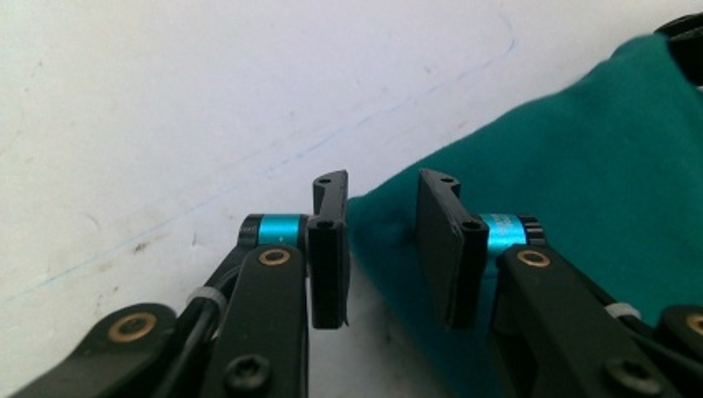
farthest of the cloth located at column 579, row 166 and pixel column 521, row 32: Pixel column 521, row 32
pixel column 339, row 289 to pixel column 572, row 304 depth separation: 0.024 m
Euclidean pixel column 521, row 32–the cloth located at column 579, row 166: 0.112 m
pixel column 322, row 55 camera depth: 0.188 m
more distant of pixel column 340, row 181 / pixel column 5, row 201: Pixel column 5, row 201
